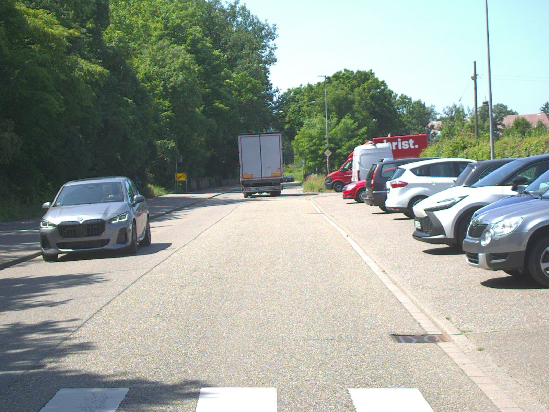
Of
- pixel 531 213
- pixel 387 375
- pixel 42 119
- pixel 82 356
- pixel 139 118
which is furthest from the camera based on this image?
pixel 139 118

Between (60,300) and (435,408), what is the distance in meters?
8.04

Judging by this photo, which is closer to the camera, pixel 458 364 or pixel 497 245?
pixel 458 364

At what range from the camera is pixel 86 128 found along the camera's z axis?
198ft

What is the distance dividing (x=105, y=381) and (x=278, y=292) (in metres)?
6.46

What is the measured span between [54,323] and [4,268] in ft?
29.5

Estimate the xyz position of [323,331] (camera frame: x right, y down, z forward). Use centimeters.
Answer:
(48, 122, 1155)

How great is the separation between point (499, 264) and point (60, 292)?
5819 mm

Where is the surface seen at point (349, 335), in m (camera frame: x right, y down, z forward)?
(0.71, 1.23, 11.25)

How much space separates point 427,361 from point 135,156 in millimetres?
60616

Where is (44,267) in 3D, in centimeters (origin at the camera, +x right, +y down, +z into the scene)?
(-418, 111, 2135)

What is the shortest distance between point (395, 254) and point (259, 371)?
12.0 m

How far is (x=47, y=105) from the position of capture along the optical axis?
49.0m

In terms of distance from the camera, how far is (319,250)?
22.3m

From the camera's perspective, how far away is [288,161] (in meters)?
69.0

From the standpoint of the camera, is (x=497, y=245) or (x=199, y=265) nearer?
(x=497, y=245)

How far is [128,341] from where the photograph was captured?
10848 millimetres

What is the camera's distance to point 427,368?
943 centimetres

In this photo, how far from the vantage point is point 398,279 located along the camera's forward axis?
16.9 meters

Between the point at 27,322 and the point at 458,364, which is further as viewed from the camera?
the point at 27,322

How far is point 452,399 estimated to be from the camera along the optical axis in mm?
8054

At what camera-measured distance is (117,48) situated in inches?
2766

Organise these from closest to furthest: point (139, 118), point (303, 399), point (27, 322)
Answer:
point (303, 399) → point (27, 322) → point (139, 118)
